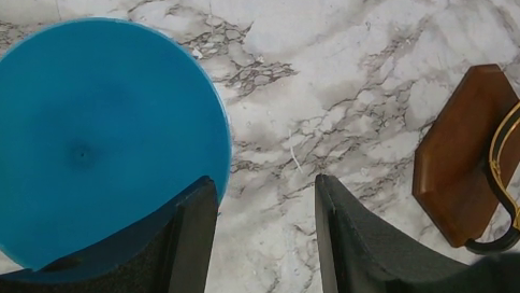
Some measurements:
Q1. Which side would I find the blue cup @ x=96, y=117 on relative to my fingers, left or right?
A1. Left

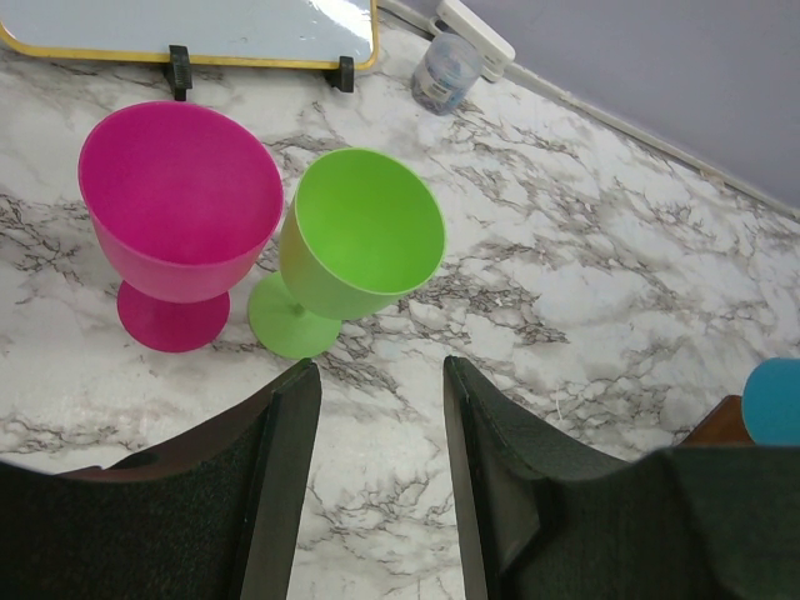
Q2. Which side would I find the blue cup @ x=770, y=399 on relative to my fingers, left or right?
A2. Right

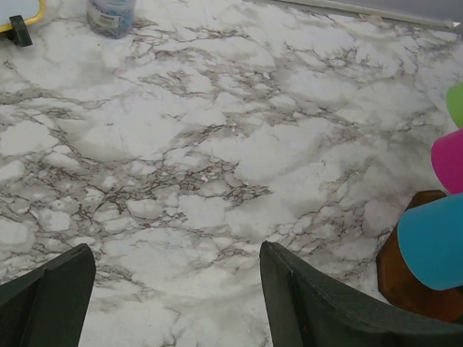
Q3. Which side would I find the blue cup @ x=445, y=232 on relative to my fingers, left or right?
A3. Right

